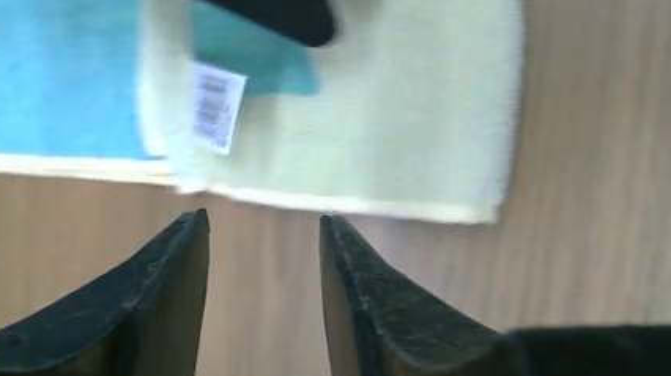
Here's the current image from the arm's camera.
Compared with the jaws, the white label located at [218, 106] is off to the left.
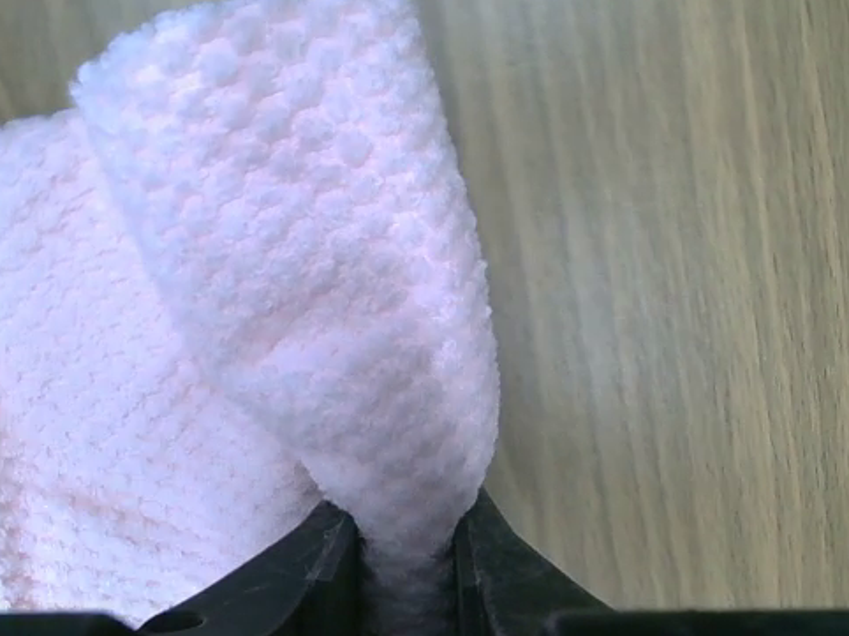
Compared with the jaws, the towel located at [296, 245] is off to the left.
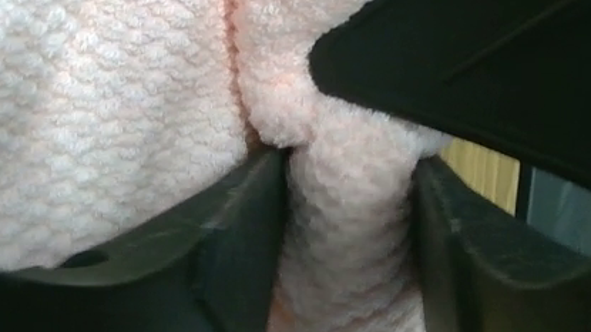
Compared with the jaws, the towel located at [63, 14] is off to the left.
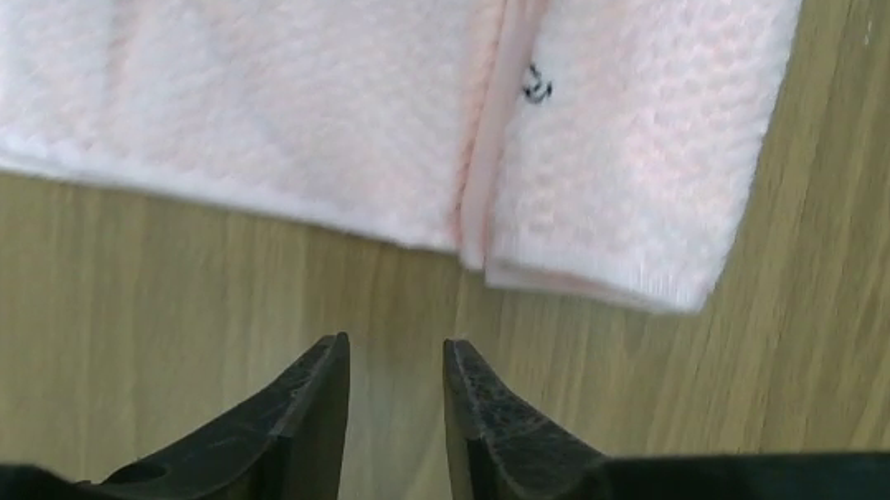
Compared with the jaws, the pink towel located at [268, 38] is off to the left.
